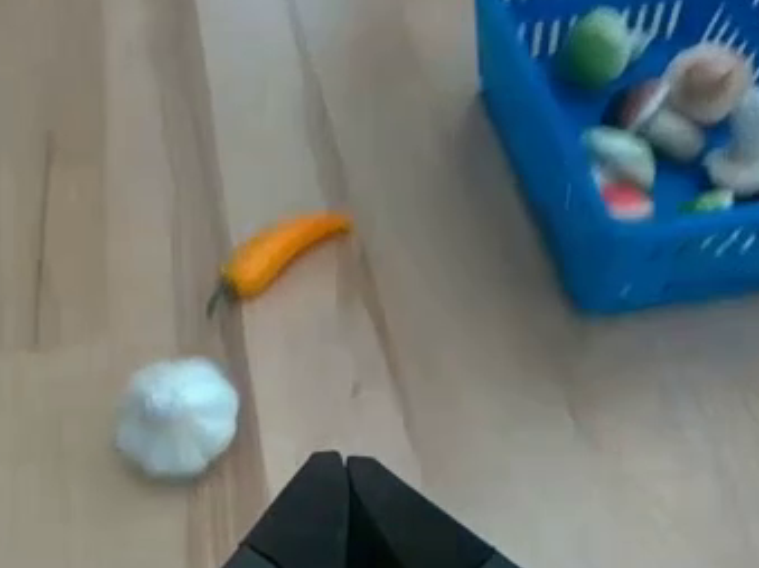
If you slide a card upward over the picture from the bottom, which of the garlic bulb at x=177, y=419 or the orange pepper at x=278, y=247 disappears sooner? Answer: the garlic bulb
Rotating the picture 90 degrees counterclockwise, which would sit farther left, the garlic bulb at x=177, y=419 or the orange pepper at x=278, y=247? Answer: the orange pepper
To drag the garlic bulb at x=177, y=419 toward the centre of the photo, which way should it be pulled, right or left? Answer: right
